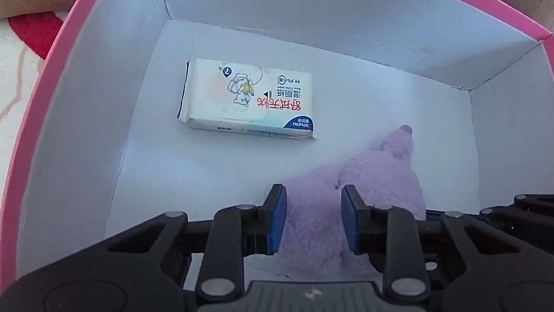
Which side of the lilac plush toy, left or right from the camera's view, is farther from the white tissue pack for a hand to reach in?
[A] left
[B] right
=> [B]
Suppose the camera were aimed squarely at the lilac plush toy. Which way, left or right, should it pan to center the white tissue pack?
[A] left
[B] right
=> [A]
Which of the white tissue pack or the lilac plush toy has the larger y coordinate if y increases downward in the image?
[A] the white tissue pack
[B] the lilac plush toy
=> [B]
